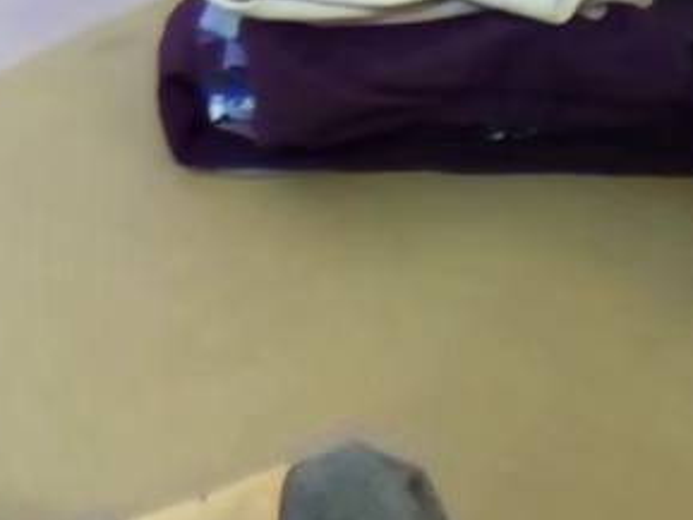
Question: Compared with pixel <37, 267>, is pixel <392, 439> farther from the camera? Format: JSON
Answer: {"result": false}

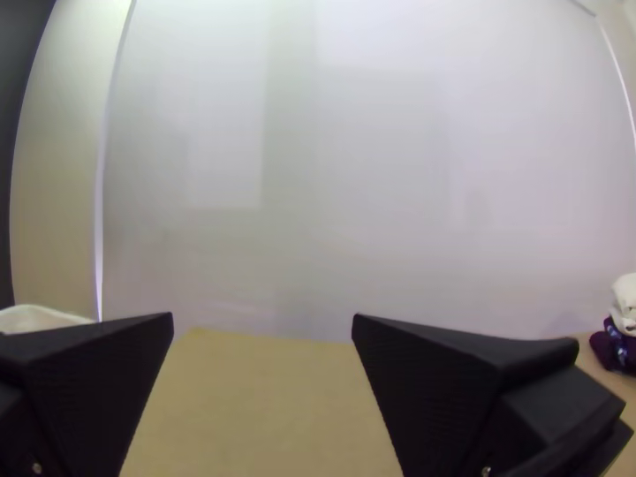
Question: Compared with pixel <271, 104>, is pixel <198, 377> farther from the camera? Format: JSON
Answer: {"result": false}

